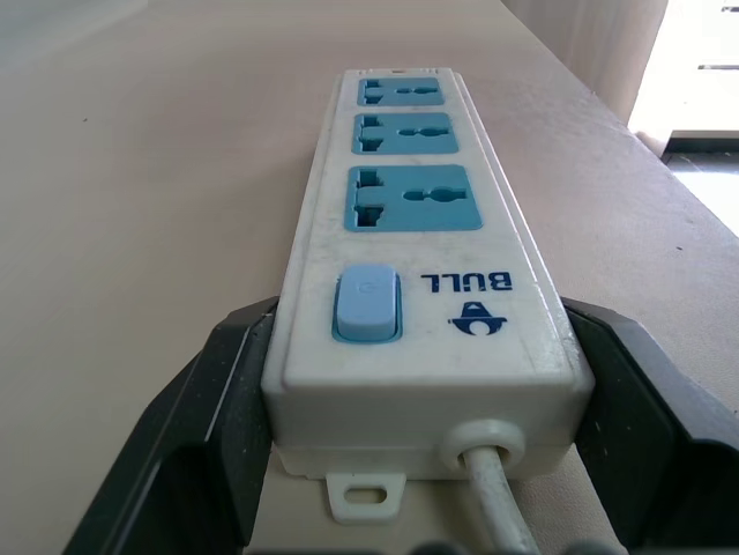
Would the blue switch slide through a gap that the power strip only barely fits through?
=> yes
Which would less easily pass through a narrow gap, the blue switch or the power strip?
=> the power strip
